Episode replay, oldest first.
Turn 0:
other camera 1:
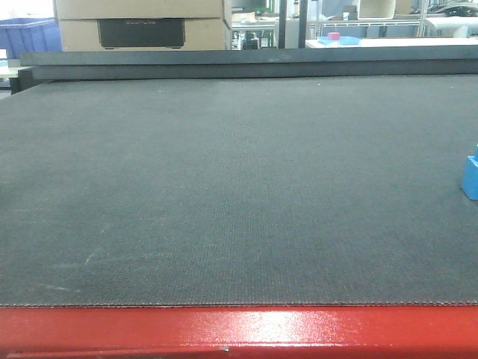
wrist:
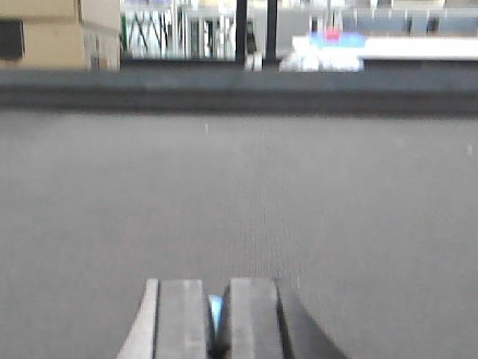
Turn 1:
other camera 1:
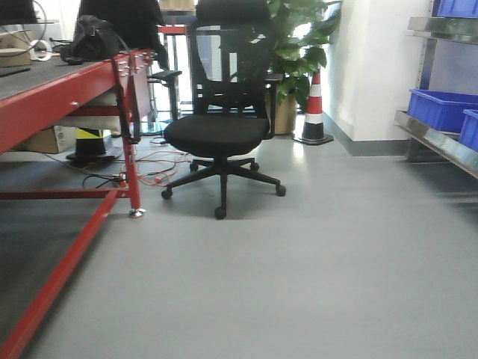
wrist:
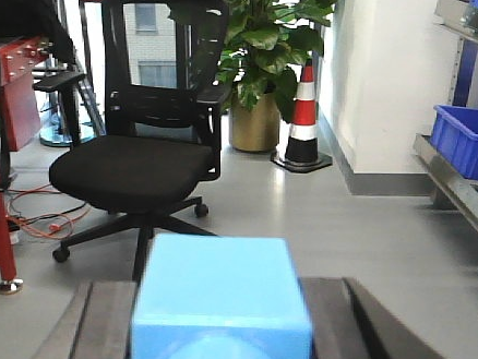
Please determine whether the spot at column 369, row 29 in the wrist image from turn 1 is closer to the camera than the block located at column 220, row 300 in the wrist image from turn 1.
No
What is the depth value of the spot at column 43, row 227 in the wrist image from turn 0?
Approx. 53.0 cm
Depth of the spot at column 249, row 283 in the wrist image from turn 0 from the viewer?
Approx. 11.5 cm
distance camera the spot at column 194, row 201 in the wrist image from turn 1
Approx. 217.2 cm
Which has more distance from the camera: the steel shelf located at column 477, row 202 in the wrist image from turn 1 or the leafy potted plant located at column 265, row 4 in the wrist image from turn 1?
The leafy potted plant
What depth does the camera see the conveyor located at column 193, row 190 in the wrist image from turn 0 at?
Approx. 62.6 cm
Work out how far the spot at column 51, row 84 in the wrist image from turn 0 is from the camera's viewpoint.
Approx. 96.6 cm
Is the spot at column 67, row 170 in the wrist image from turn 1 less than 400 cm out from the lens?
Yes
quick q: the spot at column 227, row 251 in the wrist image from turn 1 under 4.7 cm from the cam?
No
